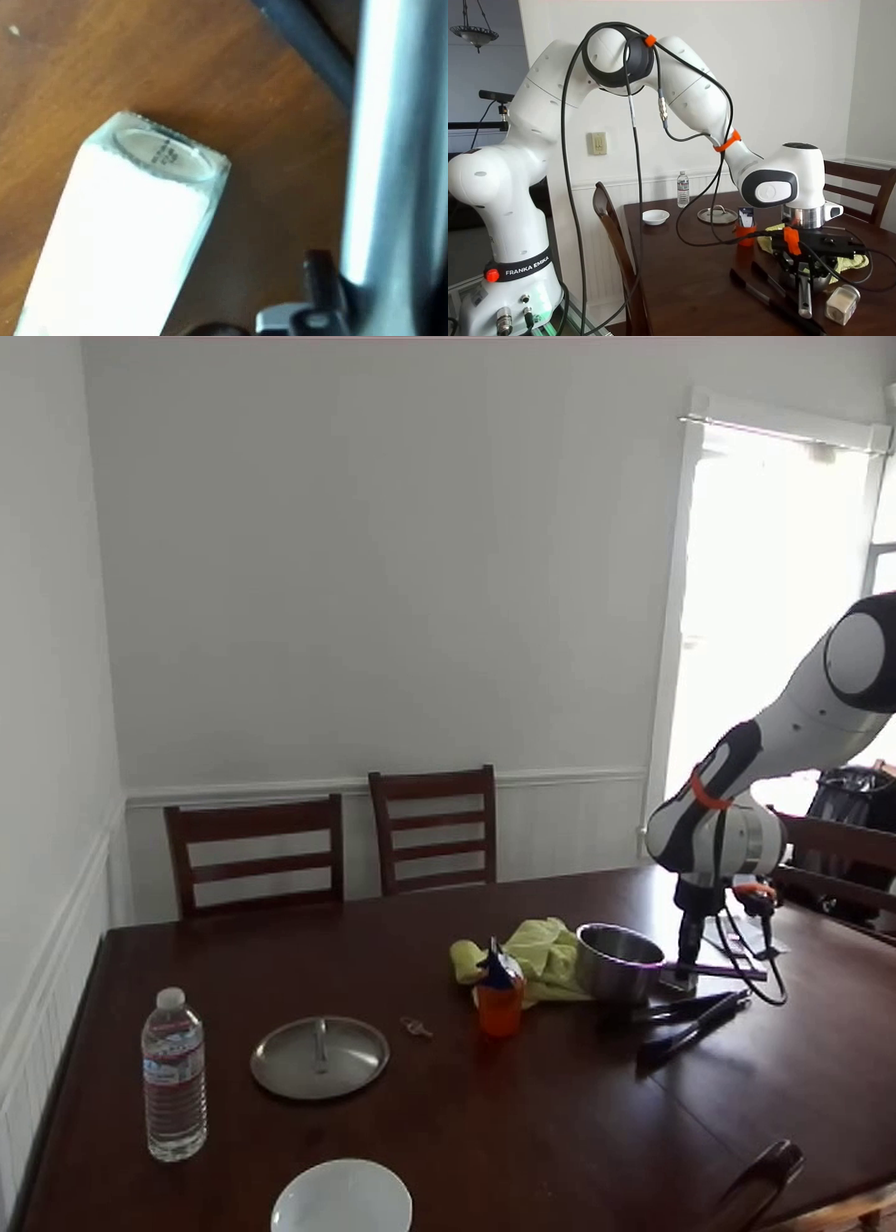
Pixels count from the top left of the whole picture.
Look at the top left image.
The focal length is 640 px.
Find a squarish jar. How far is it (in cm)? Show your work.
Position in the image: (113, 276)
Edge pixels: (41, 250), (171, 309)
Span in pixels = √((171 - 41)² + (309 - 250)²) = 143 px
Physical span ≈ 4.3 cm
Distance from the camera = focal length × physical span / span in pixels = 640 × 4.3 / 143 = 19.2 cm
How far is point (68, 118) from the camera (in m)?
0.216
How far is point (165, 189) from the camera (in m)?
0.182
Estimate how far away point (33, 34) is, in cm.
20.5
